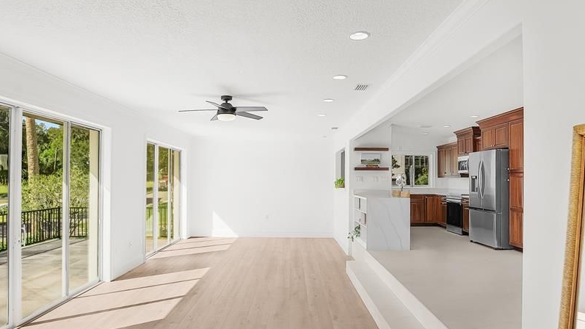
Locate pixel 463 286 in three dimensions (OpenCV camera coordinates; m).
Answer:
(1.86, 1.33, 3.75)

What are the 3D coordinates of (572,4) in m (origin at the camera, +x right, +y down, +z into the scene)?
(1.17, -0.67, 1.51)

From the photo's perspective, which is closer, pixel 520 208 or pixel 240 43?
pixel 240 43

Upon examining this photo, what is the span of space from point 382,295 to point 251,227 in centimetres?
569

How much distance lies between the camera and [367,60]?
344 centimetres

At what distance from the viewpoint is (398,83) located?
12.8 feet

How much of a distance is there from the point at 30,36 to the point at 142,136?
353 cm

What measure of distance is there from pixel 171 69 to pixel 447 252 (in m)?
4.87

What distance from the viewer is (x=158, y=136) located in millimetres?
7041

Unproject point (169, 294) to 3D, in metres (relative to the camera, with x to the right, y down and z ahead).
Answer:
(-1.66, 1.75, 4.54)

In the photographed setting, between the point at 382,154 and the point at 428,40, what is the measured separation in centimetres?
442

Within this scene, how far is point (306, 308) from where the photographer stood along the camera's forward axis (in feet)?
13.2

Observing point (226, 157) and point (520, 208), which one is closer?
point (520, 208)

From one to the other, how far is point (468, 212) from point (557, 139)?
20.6 feet

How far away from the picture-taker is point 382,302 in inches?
148

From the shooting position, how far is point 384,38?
291cm

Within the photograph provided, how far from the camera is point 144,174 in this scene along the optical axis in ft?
20.7

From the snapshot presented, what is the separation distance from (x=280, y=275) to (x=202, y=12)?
423cm

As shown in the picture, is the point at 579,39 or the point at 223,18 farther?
the point at 223,18

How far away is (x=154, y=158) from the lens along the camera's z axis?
7061mm

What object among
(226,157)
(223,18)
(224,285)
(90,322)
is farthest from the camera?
(226,157)

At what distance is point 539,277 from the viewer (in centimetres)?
165

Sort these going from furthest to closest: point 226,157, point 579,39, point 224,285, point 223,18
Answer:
1. point 226,157
2. point 224,285
3. point 223,18
4. point 579,39
